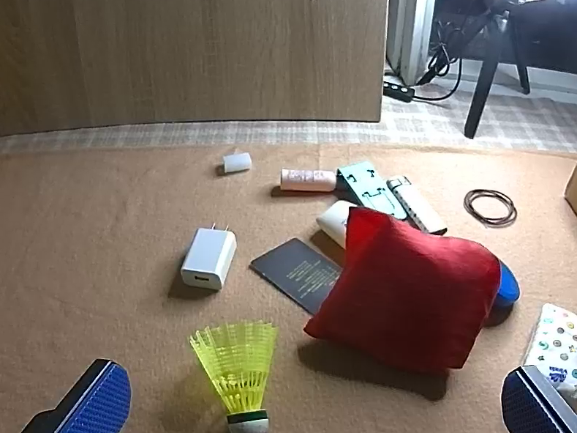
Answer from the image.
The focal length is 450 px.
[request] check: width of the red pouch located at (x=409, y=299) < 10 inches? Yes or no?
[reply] Yes
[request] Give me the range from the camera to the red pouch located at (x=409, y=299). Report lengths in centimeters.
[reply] Roughly 30.2 centimeters
